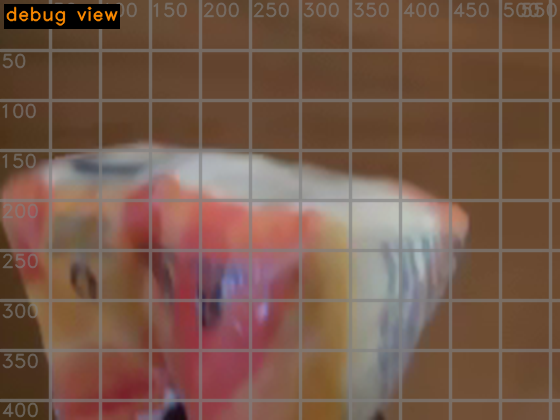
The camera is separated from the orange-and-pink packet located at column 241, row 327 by 7.2 cm.
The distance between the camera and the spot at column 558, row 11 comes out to 37.3 cm.
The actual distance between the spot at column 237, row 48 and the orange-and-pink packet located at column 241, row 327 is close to 19.0 cm.
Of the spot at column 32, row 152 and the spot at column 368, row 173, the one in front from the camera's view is the spot at column 32, row 152.
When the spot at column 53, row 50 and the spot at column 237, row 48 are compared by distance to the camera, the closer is the spot at column 53, row 50.
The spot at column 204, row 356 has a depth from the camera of 7.5 cm.
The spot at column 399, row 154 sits 29.6 cm from the camera.
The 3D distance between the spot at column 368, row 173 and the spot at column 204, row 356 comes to 21.4 cm.
